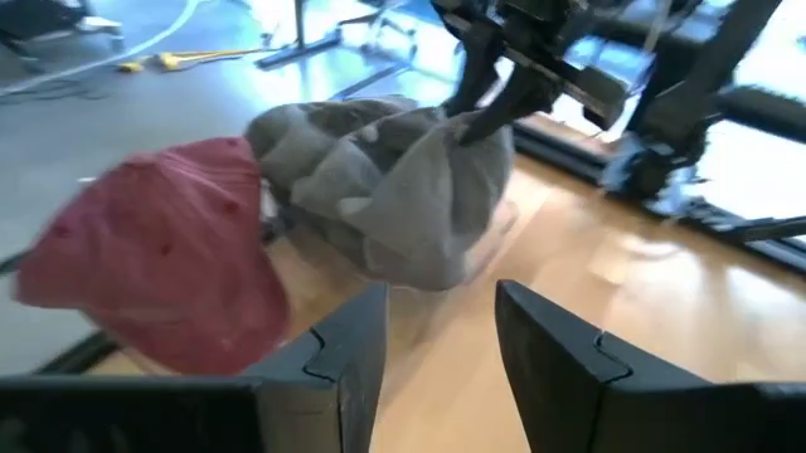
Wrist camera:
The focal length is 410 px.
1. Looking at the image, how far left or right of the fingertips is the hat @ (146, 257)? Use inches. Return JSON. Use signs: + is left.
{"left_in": 7.8}
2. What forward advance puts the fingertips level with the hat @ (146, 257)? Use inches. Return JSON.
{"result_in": 6.8}
